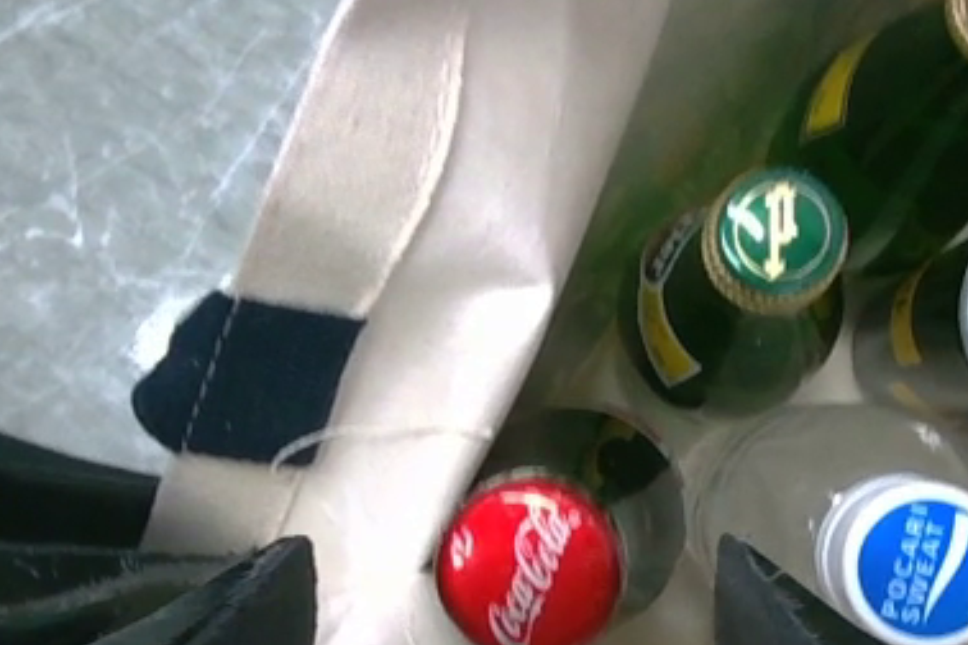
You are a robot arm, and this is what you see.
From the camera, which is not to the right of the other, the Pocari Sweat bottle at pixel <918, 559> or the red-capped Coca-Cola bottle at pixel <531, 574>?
The red-capped Coca-Cola bottle.

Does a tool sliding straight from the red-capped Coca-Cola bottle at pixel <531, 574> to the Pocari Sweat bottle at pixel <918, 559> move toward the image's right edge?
Yes.

